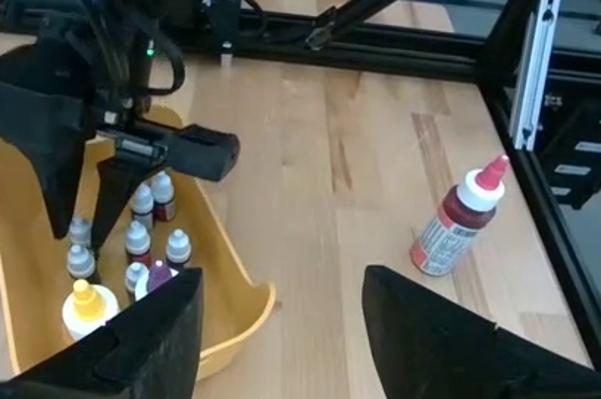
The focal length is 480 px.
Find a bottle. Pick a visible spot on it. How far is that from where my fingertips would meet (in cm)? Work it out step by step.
Where the fingertips would meet: pixel (289, 290), depth ~ 11.0 cm
Bottle: pixel (468, 207), depth ~ 32.6 cm
Forward = object depth - fingertip depth = 32.6 - 11.0 = 21.6 cm
Right of the fingertips ~ 14.3 cm
Down from the fingertips ~ -1.9 cm
Straight-line distance = sqrt(forward**2 + right**2 + down**2) = sqrt(21.6**2 + 14.3**2 + (-1.9)**2) = 26.0 cm
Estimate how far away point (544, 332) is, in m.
0.364
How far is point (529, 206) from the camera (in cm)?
44.8
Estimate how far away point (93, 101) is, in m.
0.245
